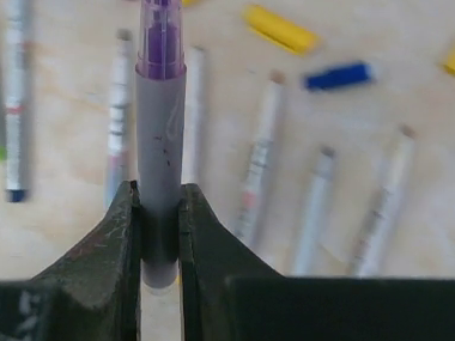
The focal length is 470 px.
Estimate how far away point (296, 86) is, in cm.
26.2
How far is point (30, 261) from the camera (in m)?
0.27
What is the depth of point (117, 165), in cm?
26.2
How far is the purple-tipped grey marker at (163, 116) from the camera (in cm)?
10.2
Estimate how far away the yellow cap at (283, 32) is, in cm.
25.3
